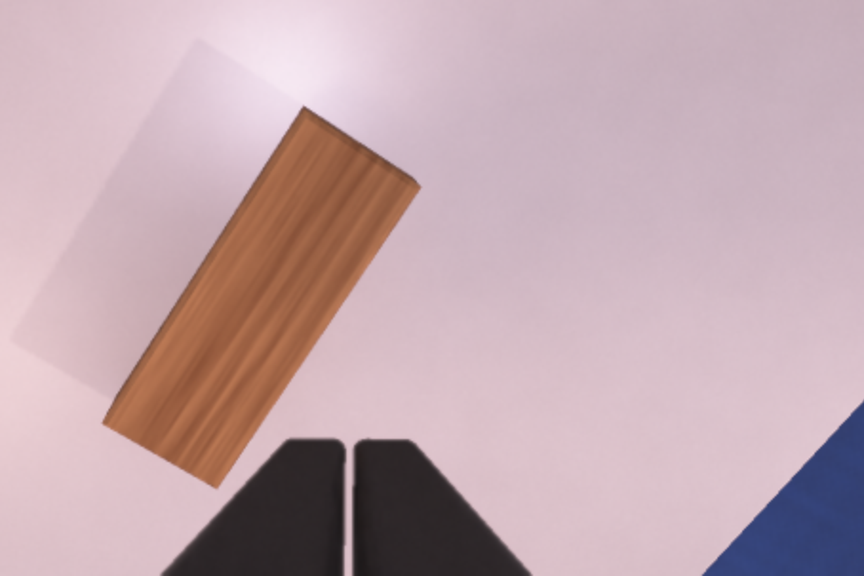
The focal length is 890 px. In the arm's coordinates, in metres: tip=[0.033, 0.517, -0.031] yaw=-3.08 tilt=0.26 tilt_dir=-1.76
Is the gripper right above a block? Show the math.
Block: at (261, 299)
Spot straight below the gripper: (330, 322)
Error right in the image: about -0.011 m
Error up in the image: about 0.009 m
Image right, in the arm's axes = (cos(yaw), sin(yaw)) = (cos(-3.08), sin(-3.08)) = (-0.998, -0.062)
Image up, in the arm's axes = (-sin(yaw), cos(yaw)) = (0.062, -0.998)
Move = error right * image right + error up * image up = -0.011 * (-0.998, -0.062) + 0.009 * (0.062, -0.998) = (0.012, -0.008) m
New position = tip + move = (0.033, 0.517) + (0.012, -0.008) = (0.045, 0.509) m
Length of the move = sqrt(0.012^2 + (-0.008)^2) = 0.014 m
Lined up (within 0.02 m)? 0.014 < 0.02, so yes
